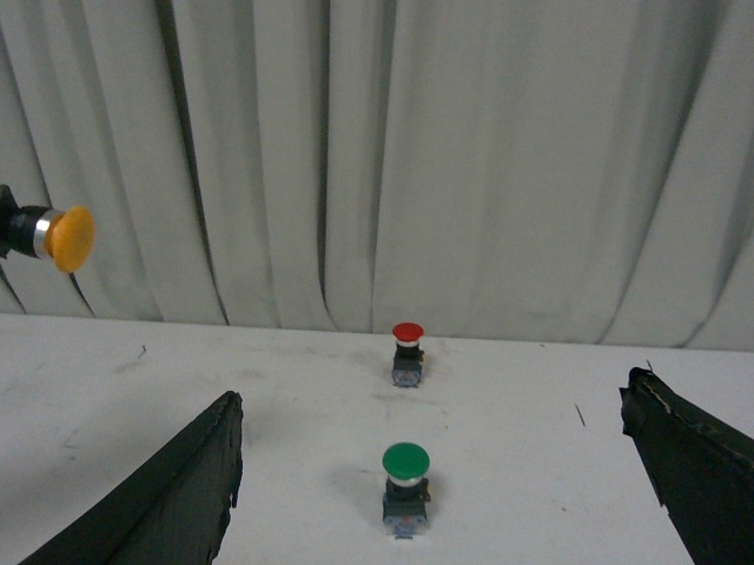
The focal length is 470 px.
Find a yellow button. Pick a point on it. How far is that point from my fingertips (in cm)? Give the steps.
Where the fingertips would meet: pixel (414, 393), depth ≈ 10.0 cm
Yellow button: pixel (68, 240), depth ≈ 26.1 cm
Forward = object depth - fingertip depth = 26.1 - 10.0 = 16.1 cm
Right of the fingertips ≈ -18.1 cm
Down from the fingertips ≈ -4.9 cm
Total distance = √(forward² + right² + down²) = √(16.1² + (-18.1)² + (-4.9)²) = 24.7 cm
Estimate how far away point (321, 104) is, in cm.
55.2
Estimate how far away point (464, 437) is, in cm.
50.4
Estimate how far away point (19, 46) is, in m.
0.562
